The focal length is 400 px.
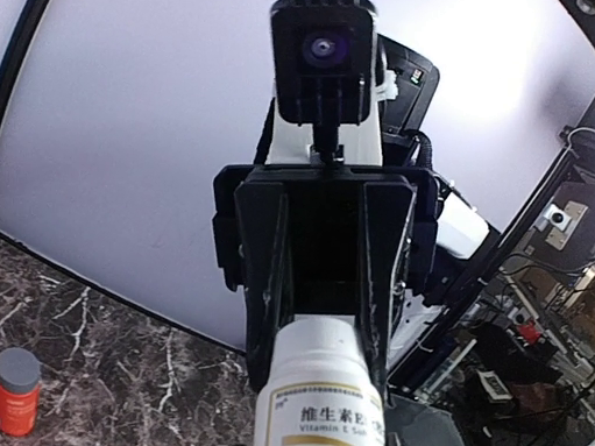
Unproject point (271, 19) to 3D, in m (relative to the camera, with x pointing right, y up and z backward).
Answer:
(-0.009, 0.069, -0.124)

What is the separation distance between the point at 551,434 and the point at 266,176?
3.89m

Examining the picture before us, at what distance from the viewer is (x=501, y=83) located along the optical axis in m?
0.65

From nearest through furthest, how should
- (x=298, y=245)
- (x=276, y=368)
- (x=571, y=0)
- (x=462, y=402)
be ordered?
(x=276, y=368), (x=298, y=245), (x=571, y=0), (x=462, y=402)

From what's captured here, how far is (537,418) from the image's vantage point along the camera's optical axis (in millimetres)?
2712

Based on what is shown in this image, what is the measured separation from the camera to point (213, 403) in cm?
59.3

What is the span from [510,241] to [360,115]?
76.4 centimetres

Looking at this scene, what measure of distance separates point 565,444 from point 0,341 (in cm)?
405.7

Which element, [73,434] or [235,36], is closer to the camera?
[73,434]

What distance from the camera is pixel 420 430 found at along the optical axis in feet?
2.68

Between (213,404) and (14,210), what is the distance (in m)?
0.54

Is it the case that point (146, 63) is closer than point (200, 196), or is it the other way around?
point (146, 63)

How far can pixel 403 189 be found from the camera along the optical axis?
0.501ft

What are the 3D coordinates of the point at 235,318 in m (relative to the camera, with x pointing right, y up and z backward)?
(-0.127, -0.195, -0.798)

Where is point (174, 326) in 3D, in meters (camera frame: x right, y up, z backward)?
(-0.231, -0.190, -0.703)

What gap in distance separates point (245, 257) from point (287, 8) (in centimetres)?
8.6

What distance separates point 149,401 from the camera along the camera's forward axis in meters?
0.53

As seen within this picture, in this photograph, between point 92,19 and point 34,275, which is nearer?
point 92,19

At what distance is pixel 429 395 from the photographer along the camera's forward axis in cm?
94.9

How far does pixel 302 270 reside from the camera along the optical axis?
0.594ft

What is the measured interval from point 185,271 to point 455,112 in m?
0.58

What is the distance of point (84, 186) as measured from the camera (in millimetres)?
658

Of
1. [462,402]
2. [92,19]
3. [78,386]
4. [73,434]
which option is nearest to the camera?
[73,434]
